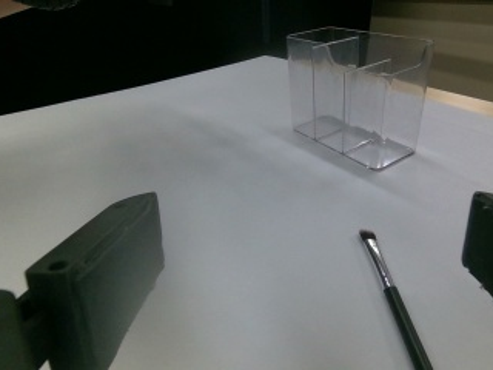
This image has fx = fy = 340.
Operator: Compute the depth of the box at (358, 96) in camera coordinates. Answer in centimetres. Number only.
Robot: 27.4
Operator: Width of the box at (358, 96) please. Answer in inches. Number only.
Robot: 5.2
